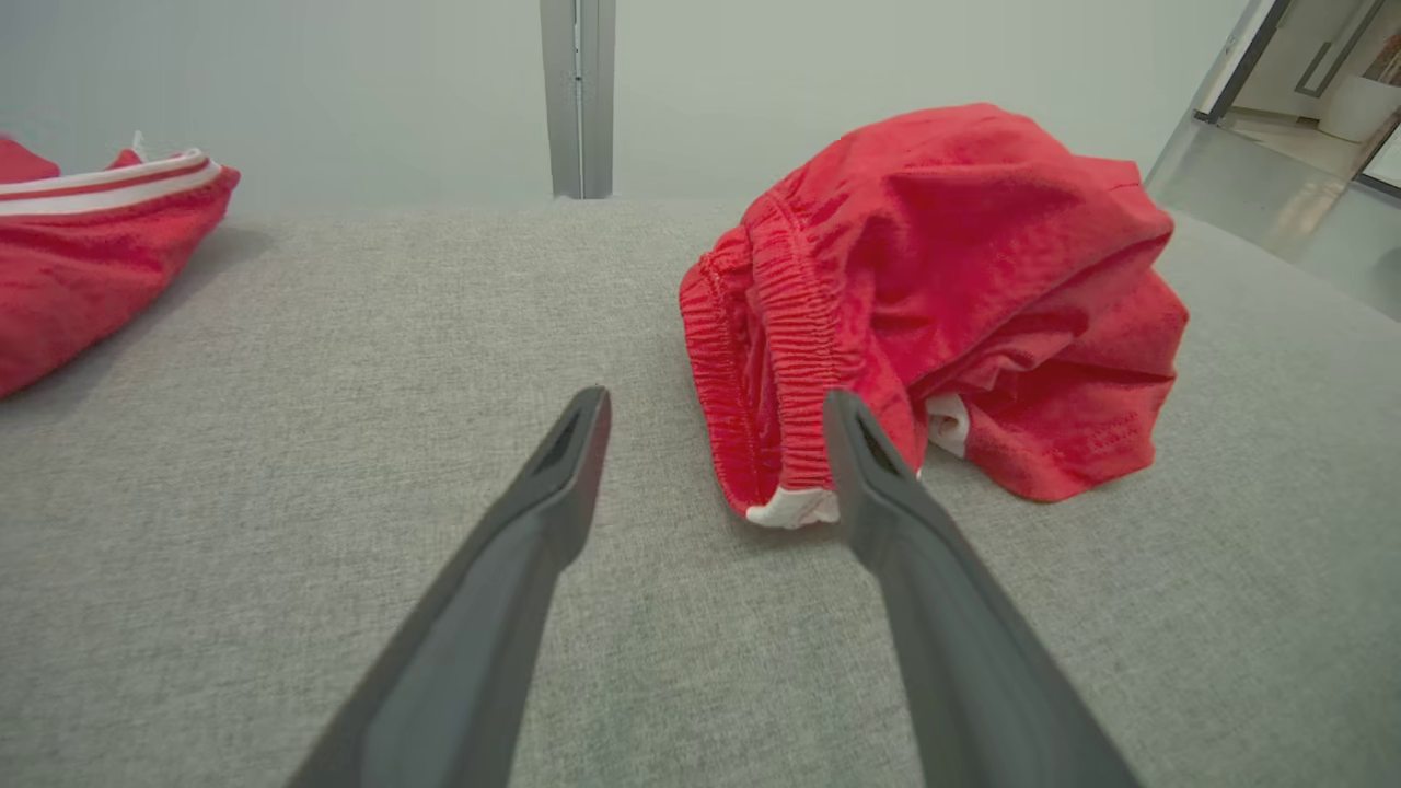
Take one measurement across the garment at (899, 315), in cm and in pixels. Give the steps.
True size ≈ 17.2 cm
Edge pixels: (686, 340), (1167, 285)
Size in pixels = sqrt((1167 - 686)^2 + (340 - 285)^2) = 484 px
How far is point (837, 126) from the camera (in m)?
0.699
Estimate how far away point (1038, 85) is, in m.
0.741
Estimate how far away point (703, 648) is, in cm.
14.3
